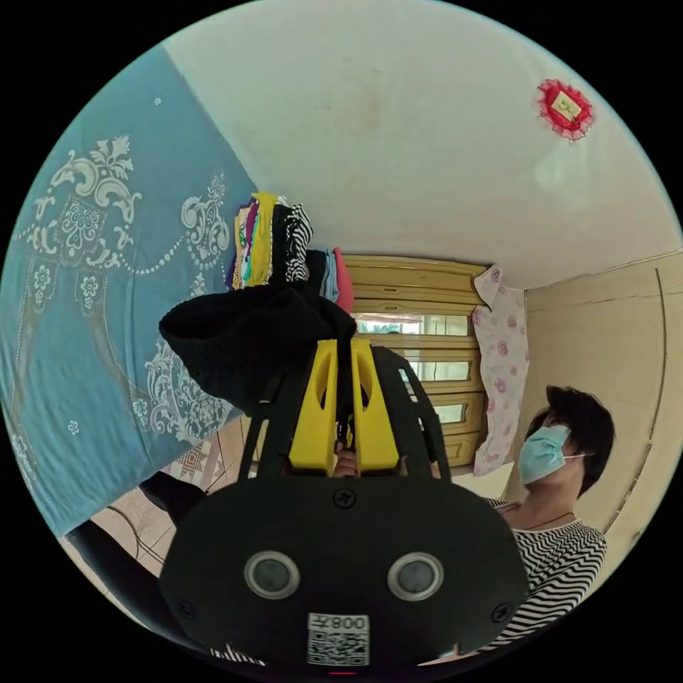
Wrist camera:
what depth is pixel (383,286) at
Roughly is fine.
Approximately 8 feet
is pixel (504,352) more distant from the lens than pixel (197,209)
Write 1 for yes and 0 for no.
1
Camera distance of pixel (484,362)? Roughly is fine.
Approximately 8 feet
